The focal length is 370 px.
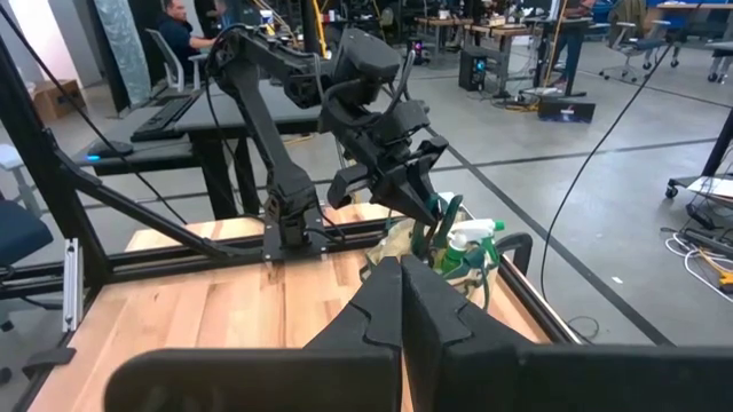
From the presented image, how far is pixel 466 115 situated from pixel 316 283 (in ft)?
13.54

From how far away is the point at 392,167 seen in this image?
0.43 meters

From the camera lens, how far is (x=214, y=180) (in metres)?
1.16

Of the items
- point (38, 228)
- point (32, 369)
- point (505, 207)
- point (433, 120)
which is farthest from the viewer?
point (433, 120)

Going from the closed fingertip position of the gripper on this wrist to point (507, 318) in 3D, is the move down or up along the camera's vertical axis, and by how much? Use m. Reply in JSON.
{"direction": "down", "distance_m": 0.157}

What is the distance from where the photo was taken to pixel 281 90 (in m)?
1.27

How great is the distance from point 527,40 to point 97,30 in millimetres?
5443

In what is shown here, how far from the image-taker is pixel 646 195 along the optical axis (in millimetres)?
2626

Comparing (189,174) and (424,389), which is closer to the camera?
(424,389)

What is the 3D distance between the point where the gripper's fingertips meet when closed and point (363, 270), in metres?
0.42

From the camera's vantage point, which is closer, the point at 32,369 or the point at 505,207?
the point at 32,369

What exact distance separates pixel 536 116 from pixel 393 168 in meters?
4.39

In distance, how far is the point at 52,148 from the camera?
56.0 centimetres

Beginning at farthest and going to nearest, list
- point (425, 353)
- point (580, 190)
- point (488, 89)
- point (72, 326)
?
point (488, 89)
point (580, 190)
point (72, 326)
point (425, 353)

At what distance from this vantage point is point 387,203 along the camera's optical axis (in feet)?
1.47

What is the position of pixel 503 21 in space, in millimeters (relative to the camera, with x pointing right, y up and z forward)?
(1906, 2544, 4987)

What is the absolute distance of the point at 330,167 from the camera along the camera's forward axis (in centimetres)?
323.6

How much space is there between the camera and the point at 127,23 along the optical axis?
428.1 centimetres

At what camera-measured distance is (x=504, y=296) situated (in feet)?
2.06

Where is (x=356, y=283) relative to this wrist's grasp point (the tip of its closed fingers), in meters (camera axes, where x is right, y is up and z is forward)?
(-0.022, -0.117, 0.563)

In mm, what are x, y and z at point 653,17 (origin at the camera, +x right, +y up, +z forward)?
(4099, 2693, 5170)

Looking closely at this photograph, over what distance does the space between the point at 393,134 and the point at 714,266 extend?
2390 mm

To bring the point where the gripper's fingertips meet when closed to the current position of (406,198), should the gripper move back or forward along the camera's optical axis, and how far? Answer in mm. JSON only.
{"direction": "forward", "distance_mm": 322}

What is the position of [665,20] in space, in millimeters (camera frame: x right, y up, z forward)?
(4256, 2648, 5147)

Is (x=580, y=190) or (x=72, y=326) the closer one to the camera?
(x=72, y=326)

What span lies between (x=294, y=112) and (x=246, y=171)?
0.68m

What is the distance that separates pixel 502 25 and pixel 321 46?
14.133 feet
